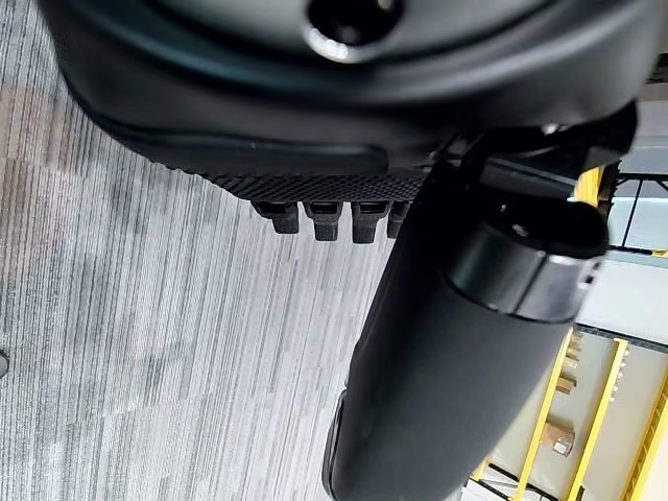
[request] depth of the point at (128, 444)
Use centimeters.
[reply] 72.4cm
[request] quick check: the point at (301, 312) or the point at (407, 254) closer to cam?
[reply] the point at (407, 254)
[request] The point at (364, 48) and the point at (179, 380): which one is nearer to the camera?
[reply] the point at (364, 48)
